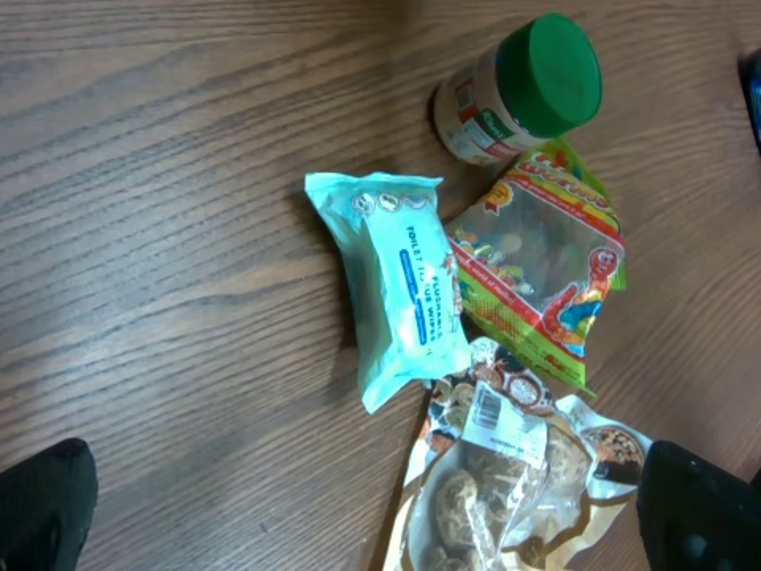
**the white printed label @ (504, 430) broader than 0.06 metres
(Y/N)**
N

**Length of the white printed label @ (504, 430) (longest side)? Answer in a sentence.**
The span of the white printed label @ (504, 430) along its longest direction is 0.046 metres.

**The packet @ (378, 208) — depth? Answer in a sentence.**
The estimated depth of the packet @ (378, 208) from the camera is 0.264 metres.

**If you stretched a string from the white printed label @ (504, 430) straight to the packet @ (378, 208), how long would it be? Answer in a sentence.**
The white printed label @ (504, 430) and the packet @ (378, 208) sit about 0.150 metres from each other.

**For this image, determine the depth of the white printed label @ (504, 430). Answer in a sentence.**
Seen from the camera, the white printed label @ (504, 430) lies at a depth of 0.301 metres.

